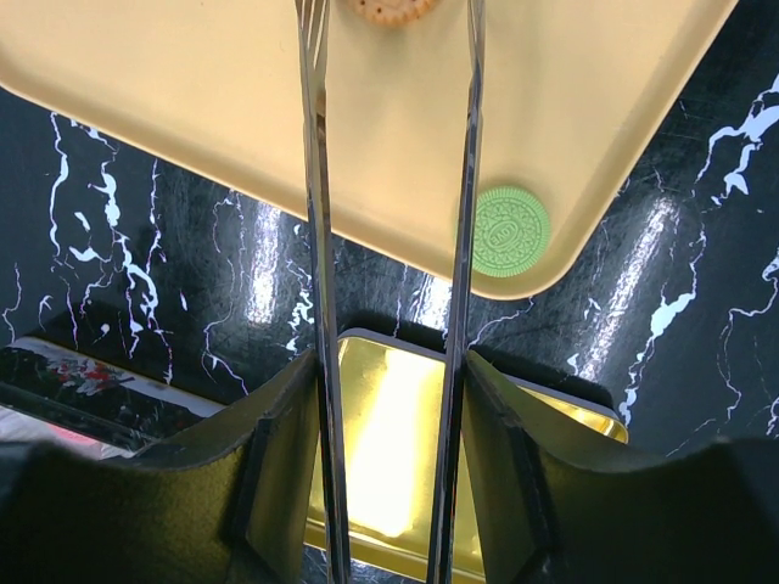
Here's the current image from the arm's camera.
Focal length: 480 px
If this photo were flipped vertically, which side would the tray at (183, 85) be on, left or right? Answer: Left
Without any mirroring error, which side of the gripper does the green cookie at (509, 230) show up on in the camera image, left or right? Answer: Right
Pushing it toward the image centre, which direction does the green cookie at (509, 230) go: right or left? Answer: Left
